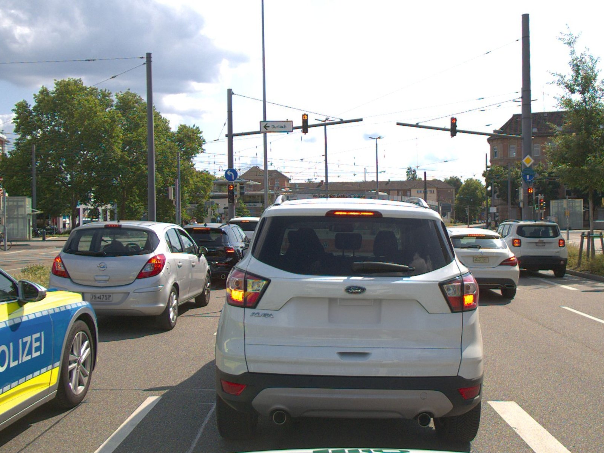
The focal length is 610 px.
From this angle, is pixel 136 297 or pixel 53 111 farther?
pixel 53 111

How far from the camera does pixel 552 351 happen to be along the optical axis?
7414 millimetres

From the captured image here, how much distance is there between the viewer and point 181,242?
9.49 meters

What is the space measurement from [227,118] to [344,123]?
17.6 ft

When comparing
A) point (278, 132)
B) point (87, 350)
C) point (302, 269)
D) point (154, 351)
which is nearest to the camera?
point (302, 269)

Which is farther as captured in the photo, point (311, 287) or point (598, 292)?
point (598, 292)

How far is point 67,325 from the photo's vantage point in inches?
178

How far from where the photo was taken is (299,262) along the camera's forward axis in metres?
3.72

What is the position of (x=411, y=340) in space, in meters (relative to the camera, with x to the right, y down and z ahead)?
(0.64, 0.63, 3.53)

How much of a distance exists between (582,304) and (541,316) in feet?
7.08

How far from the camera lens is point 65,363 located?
466 cm

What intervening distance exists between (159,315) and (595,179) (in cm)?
1491

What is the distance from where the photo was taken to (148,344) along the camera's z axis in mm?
7679

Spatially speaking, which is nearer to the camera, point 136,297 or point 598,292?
point 136,297

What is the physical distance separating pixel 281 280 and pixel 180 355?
3.76 metres

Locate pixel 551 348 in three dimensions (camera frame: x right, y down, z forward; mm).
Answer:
(3113, 1458, 7495)

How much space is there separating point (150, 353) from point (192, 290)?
2536 millimetres

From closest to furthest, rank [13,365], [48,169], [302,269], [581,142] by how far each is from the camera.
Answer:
1. [302,269]
2. [13,365]
3. [581,142]
4. [48,169]

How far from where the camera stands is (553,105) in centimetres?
2042

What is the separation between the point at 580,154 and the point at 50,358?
1880 centimetres

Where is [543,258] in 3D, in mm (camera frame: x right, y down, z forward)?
(7131, 890, 17723)

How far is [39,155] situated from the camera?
261 ft

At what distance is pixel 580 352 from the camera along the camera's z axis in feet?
24.1
